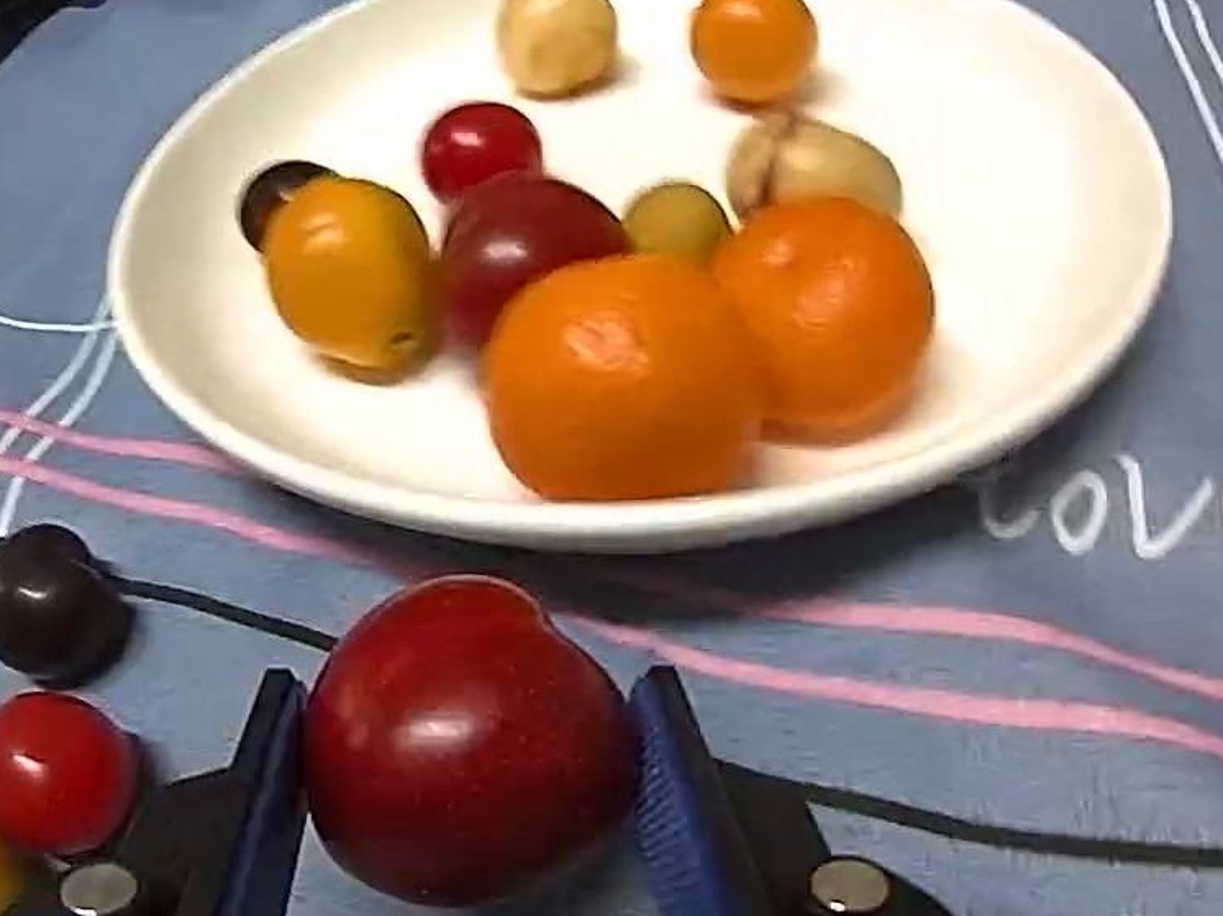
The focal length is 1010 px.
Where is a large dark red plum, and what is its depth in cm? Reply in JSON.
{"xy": [471, 738], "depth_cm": 10.3}
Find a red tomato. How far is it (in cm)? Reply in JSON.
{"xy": [53, 770], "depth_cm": 15.0}
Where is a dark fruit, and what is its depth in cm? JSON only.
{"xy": [50, 603], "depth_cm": 18.0}
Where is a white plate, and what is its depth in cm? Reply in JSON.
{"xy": [1050, 145], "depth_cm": 21.6}
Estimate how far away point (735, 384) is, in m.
0.153
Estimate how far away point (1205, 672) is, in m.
0.132
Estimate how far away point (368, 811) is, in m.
0.105
